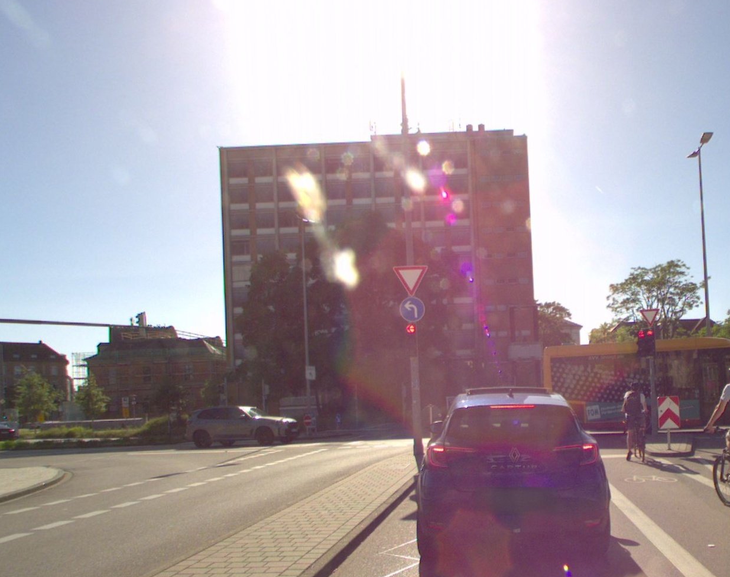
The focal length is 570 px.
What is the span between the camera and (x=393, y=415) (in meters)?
54.1

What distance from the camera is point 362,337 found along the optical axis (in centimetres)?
5305

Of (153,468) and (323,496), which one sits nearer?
(323,496)

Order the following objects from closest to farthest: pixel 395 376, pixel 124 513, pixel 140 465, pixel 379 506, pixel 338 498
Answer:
pixel 379 506 → pixel 338 498 → pixel 124 513 → pixel 140 465 → pixel 395 376

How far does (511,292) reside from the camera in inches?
3088

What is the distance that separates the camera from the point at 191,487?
11595 millimetres

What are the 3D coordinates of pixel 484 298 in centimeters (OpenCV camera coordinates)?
(1671, 119, 7908)

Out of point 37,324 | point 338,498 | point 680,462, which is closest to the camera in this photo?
point 338,498

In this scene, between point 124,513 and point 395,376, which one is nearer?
point 124,513

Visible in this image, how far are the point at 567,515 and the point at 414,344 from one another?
1958 inches

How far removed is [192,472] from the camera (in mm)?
14986

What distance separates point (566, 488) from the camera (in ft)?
14.6

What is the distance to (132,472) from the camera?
657 inches

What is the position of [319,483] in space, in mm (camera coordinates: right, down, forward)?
(-799, 3455, 10362)

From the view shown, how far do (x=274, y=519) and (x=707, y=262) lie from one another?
23.4 meters

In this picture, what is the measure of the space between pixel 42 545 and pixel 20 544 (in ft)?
1.31

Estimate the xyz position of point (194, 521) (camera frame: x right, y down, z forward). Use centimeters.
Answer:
(-213, 298, 770)

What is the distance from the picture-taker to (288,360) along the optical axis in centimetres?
5555

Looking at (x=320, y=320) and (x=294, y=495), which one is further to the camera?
(x=320, y=320)

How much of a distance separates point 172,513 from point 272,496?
138cm

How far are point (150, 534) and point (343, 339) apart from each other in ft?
149

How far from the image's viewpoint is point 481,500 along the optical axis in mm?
4658

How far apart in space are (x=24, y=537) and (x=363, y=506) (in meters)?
4.15
